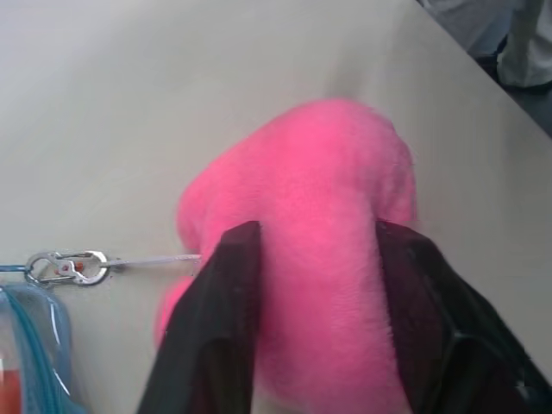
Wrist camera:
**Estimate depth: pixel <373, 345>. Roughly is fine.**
Approx. 7 cm.

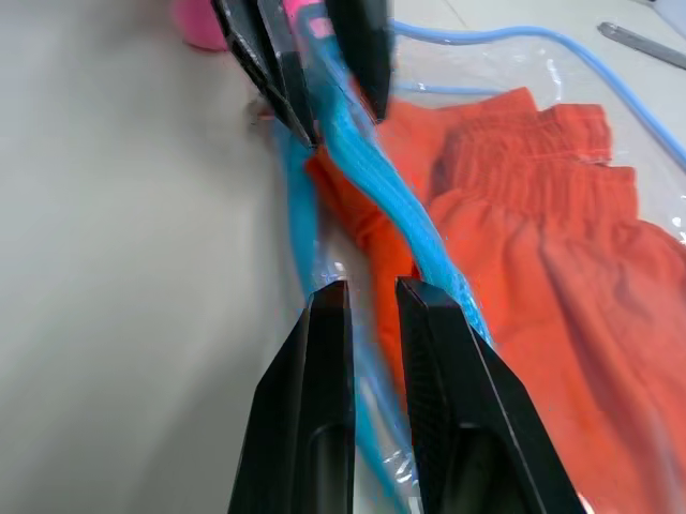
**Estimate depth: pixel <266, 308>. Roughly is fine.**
Approx. 15 cm.

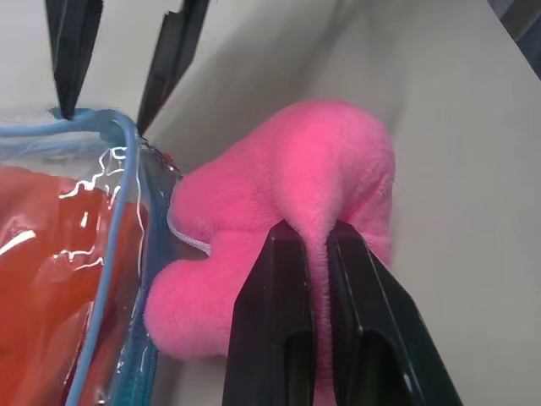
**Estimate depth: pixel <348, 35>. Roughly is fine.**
Approx. 22 cm.

